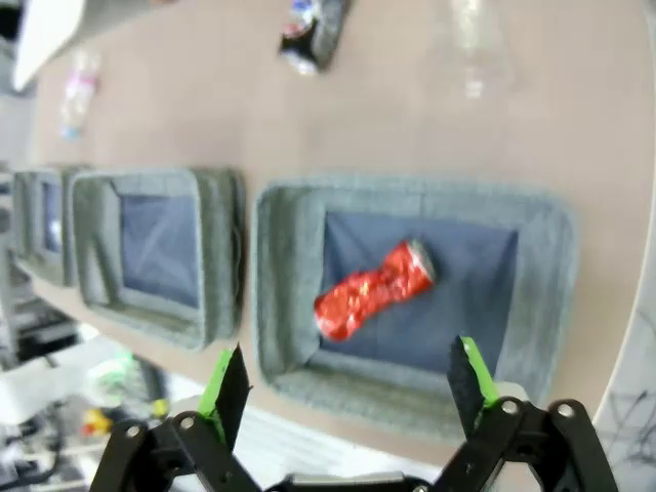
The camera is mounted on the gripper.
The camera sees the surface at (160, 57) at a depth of 48.7 cm.
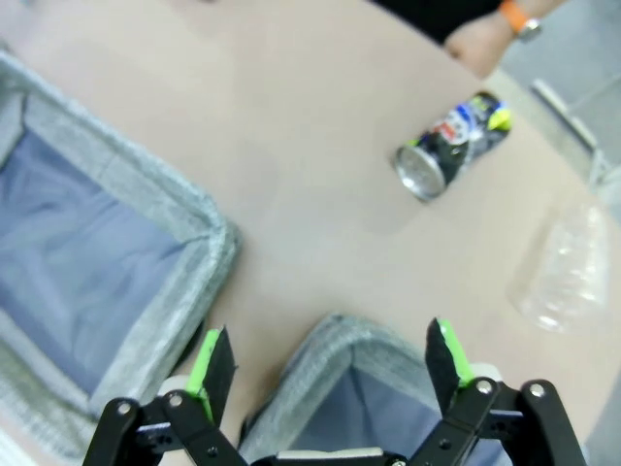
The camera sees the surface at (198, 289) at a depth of 18.8 cm.
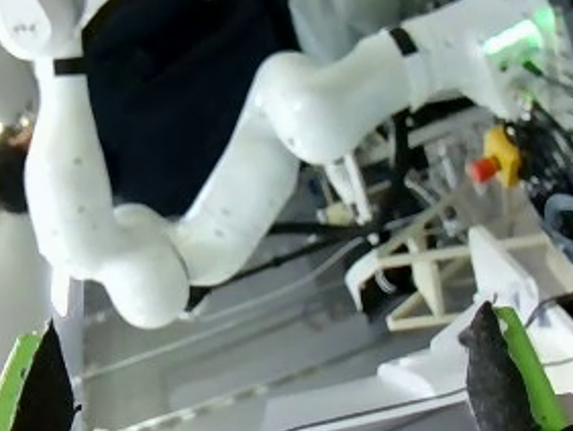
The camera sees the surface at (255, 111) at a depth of 98.3 cm.
